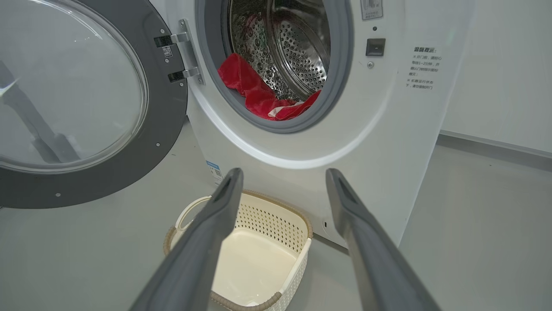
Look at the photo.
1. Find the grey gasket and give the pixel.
(340, 65)
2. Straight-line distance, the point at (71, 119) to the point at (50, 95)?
Roughly 4.8 centimeters
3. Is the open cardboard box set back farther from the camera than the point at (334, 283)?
I can't see the open cardboard box here.
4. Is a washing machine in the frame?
Yes
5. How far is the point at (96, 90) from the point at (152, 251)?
Roughly 43.6 centimeters
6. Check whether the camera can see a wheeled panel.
No
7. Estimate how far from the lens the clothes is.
Roughly 51.1 centimeters
